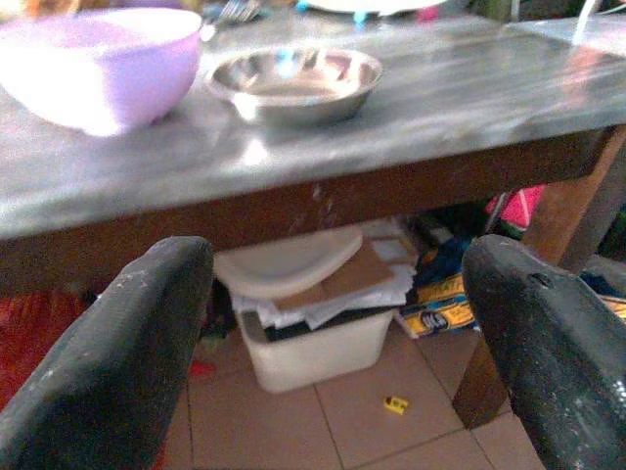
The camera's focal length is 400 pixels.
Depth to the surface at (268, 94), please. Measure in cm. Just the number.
34.1
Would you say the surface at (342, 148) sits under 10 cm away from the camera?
No.
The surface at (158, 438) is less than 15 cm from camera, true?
Yes.
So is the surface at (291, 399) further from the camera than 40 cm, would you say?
Yes.
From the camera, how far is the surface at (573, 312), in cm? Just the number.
6.5
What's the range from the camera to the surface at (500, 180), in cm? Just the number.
39.8
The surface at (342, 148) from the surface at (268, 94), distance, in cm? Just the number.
10.1
